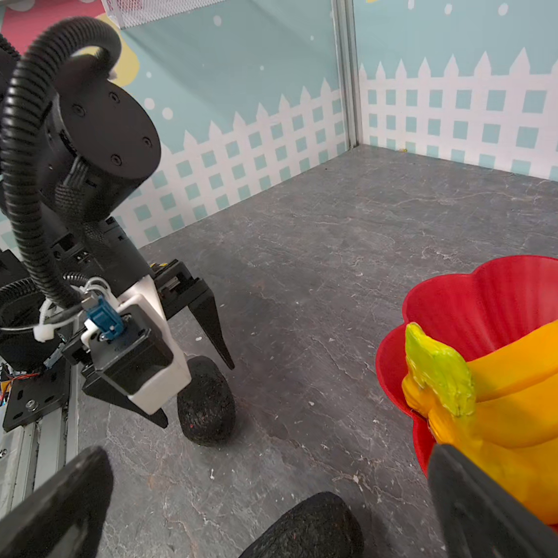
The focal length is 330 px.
Prompt: Is the red flower-shaped fruit bowl @ (520, 277) leftwards compared to the claw? Write 1 for yes and 0 for no.
Response: 0

Prompt: fingertips to the red flower-shaped fruit bowl @ (520, 277), forward component along the gripper's pointing direction only (mm)?
Response: 213 mm

